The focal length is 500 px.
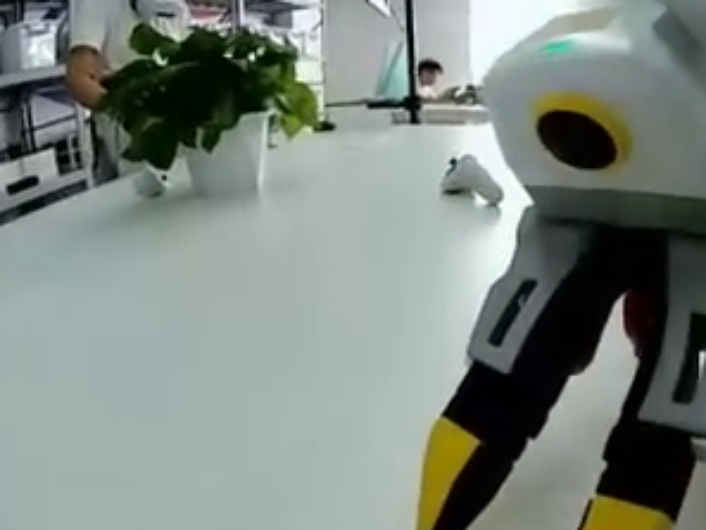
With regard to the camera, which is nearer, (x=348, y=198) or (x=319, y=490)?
(x=319, y=490)

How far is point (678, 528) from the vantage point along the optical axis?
0.473 ft

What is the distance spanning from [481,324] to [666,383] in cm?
6.8

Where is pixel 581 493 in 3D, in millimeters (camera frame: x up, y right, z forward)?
(-92, 92, 173)

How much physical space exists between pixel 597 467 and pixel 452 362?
0.359 ft

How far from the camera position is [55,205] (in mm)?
1026

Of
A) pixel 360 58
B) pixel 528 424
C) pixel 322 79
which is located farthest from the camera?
pixel 360 58

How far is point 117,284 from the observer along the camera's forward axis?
45.7 centimetres

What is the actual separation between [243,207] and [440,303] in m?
0.422

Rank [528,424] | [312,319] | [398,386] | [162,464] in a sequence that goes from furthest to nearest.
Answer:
[312,319], [398,386], [162,464], [528,424]

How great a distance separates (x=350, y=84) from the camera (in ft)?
18.544

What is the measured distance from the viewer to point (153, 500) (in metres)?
0.190

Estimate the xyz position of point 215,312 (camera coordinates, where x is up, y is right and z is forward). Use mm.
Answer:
(-33, -105, 369)

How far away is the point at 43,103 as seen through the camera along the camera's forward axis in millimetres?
2407

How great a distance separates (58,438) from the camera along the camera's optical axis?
233 mm

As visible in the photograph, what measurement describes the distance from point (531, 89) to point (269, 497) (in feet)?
0.581

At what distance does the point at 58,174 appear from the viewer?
231.4cm

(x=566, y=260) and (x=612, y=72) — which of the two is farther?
(x=566, y=260)

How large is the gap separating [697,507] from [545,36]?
18.6cm

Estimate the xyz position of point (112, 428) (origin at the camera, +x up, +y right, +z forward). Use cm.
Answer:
(-8.3, -13.3, 24.0)

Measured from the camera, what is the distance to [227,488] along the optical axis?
196 millimetres

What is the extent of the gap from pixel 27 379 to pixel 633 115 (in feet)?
1.224

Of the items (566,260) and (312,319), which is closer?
(566,260)
